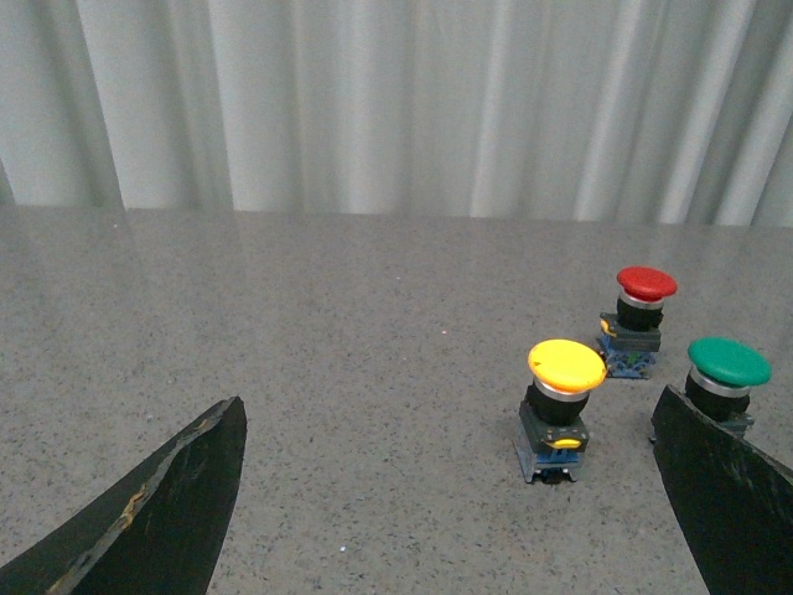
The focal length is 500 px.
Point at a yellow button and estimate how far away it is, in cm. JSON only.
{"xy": [568, 366], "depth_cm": 25.1}
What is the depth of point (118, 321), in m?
0.422
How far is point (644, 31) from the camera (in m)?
0.563
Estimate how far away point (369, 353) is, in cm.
38.5
